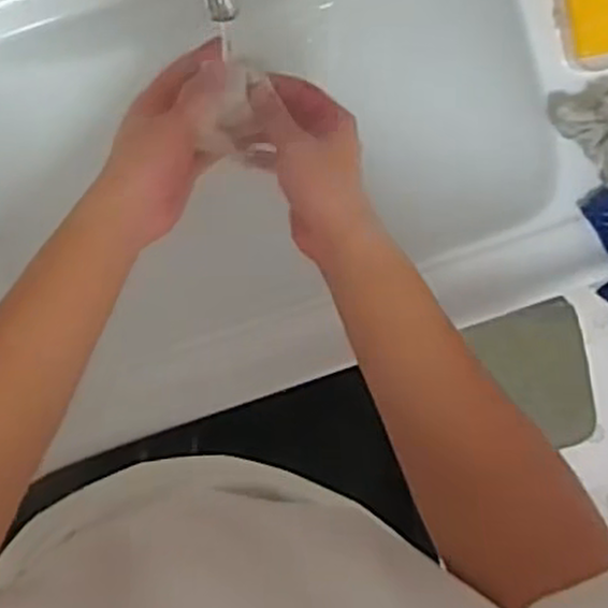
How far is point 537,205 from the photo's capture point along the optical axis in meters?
0.727

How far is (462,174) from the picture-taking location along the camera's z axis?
0.765m

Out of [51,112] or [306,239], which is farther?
[51,112]

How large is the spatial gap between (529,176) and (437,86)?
0.397 ft

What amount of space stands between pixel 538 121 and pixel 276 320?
0.291 meters

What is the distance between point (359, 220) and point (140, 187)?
0.147m

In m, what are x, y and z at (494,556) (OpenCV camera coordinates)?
(0.101, 0.132, 0.459)

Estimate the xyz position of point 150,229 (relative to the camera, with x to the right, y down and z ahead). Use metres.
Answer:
(-0.106, -0.053, 0.534)

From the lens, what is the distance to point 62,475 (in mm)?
620

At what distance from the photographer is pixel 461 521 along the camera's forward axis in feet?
1.553

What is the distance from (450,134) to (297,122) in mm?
254

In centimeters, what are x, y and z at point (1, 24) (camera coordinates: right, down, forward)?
(-25.5, -23.6, 62.0)

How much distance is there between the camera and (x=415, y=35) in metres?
0.739

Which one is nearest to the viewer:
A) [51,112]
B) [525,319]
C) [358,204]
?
[358,204]

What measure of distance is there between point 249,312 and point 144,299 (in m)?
0.090

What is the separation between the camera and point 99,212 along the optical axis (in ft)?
1.628

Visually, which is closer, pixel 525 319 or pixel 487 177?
pixel 487 177

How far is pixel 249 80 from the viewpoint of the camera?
54.9 cm

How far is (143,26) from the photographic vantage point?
74.2 cm

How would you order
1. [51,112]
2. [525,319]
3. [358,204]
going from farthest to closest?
[525,319] → [51,112] → [358,204]

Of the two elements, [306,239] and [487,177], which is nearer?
[306,239]

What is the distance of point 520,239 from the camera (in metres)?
0.745

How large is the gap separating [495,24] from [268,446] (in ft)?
1.627
